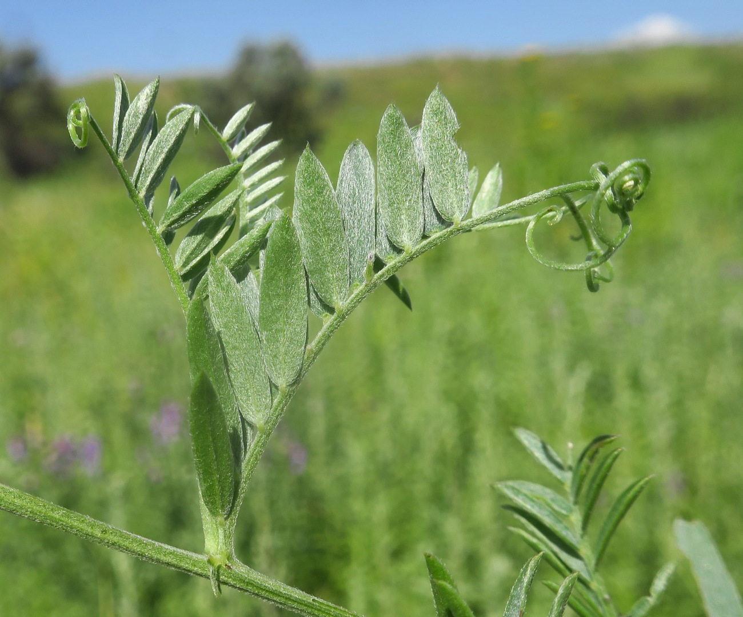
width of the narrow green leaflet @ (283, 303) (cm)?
That'd be about 0.6 centimetres.
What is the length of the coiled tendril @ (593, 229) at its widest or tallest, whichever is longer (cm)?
Around 1.7 centimetres, longest side.
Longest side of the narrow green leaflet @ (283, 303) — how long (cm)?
Approximately 2.2 centimetres.
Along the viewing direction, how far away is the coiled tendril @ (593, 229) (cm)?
Estimated at 12.6 centimetres.
